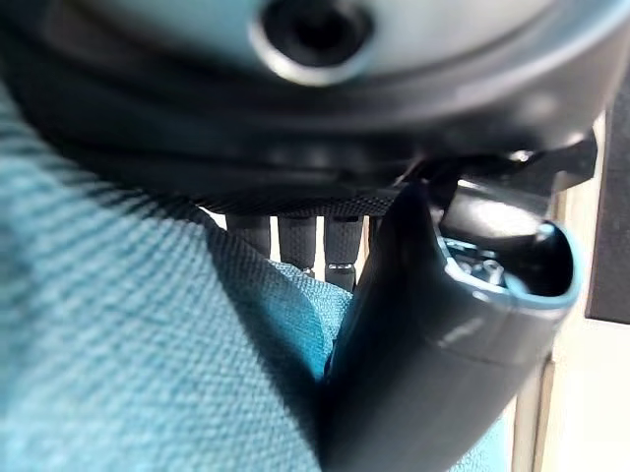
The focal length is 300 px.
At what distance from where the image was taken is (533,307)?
0.057 metres

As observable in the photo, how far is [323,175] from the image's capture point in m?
0.066

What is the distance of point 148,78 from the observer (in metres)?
0.050

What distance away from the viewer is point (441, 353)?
0.064 m

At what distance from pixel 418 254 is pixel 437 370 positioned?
0.026 metres

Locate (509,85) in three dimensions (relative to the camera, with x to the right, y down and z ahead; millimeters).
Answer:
(31, -28, 51)

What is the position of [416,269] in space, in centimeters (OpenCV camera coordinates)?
(1.9, 0.5, 6.6)

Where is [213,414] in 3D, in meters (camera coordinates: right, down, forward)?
(-0.023, 0.034, 0.060)

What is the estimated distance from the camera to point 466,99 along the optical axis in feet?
0.173

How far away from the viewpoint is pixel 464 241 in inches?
2.71

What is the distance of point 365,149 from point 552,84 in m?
0.033

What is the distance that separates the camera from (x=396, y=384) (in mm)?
71

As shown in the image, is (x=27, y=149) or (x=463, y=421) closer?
(x=27, y=149)

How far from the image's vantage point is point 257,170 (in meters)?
0.064

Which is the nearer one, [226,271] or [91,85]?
[91,85]

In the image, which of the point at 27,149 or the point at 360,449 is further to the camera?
the point at 360,449

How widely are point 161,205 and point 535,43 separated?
0.251 ft

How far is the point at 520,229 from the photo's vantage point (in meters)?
0.066

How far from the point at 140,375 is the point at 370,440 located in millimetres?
58

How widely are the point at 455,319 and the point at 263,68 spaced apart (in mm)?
59
